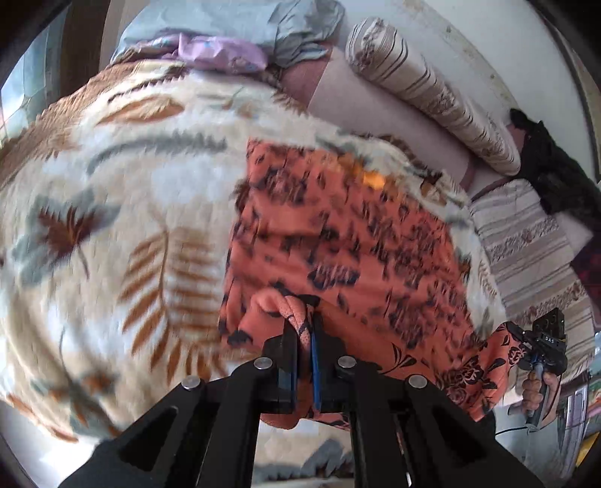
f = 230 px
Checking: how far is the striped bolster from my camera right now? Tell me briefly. Around 41.2 centimeters.
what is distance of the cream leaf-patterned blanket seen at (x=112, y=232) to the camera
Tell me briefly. Roughly 17.6 centimeters from the viewpoint.
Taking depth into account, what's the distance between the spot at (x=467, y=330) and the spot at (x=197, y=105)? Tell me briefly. Estimated: 68.3 centimeters.
